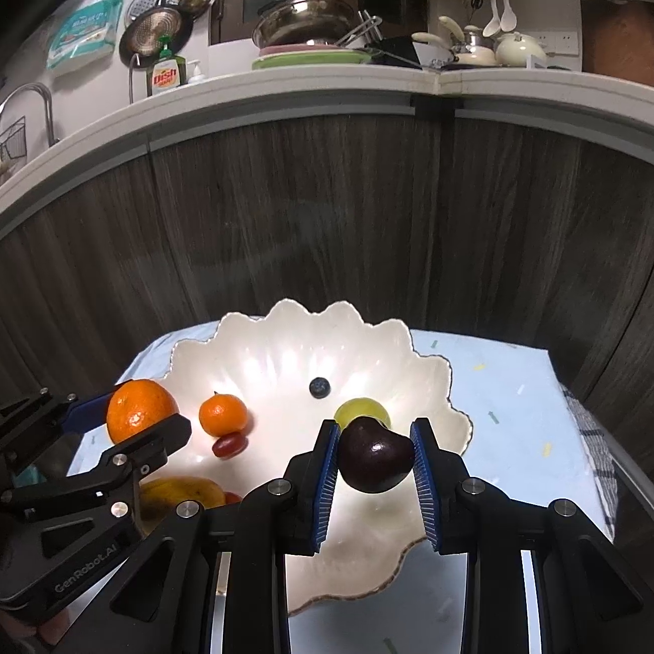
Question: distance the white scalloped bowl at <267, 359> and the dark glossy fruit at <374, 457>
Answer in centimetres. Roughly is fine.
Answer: approx 24 cm

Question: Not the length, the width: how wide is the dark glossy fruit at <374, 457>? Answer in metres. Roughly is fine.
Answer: It measures about 0.03 m.

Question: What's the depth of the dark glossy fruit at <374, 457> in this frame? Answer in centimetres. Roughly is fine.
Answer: 10 cm or so.

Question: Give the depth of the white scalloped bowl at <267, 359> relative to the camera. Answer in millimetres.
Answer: That's 315 mm.

